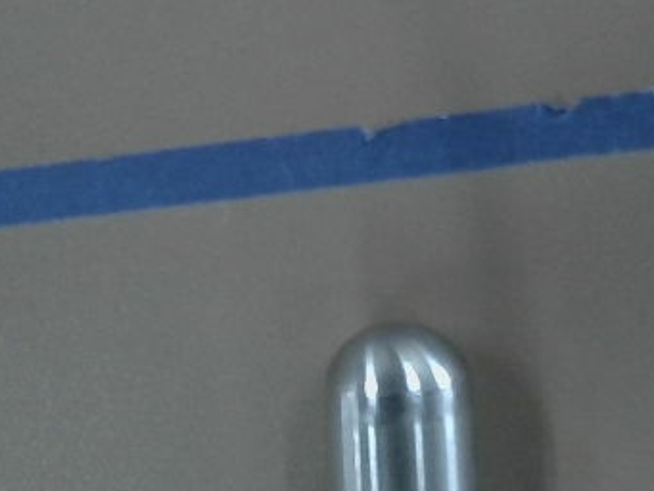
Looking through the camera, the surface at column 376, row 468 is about 14.6 cm away.
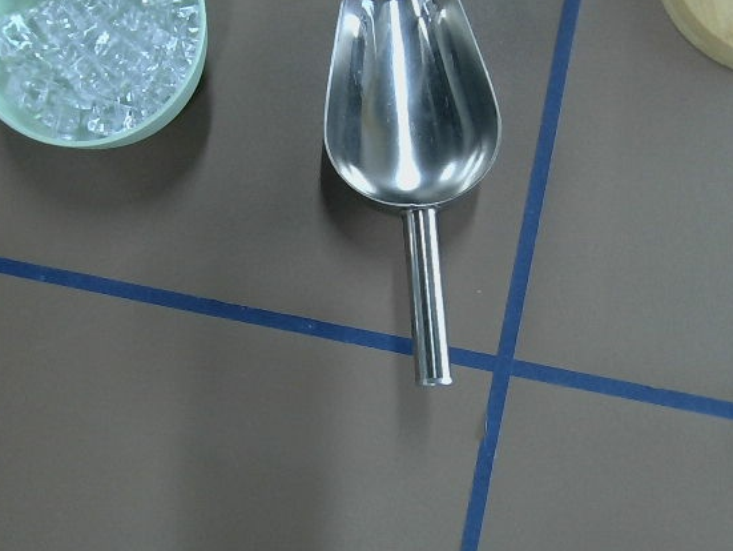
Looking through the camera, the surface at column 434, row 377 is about 31.4 cm away.
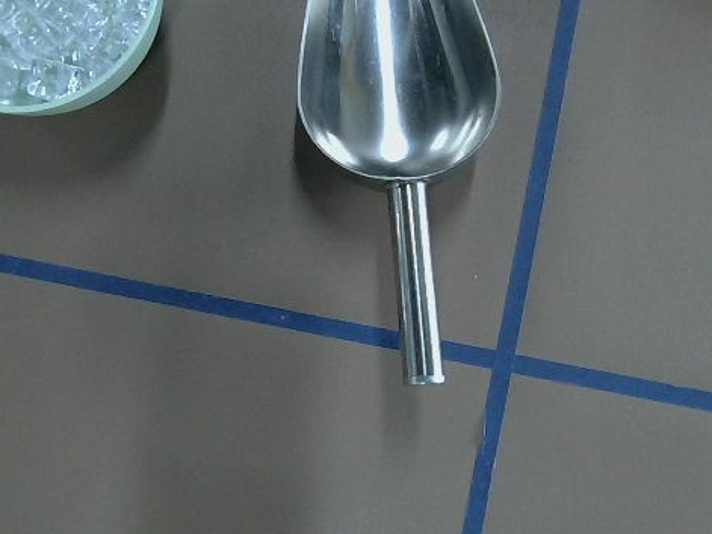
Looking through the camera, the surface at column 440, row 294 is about 37.3 cm away.
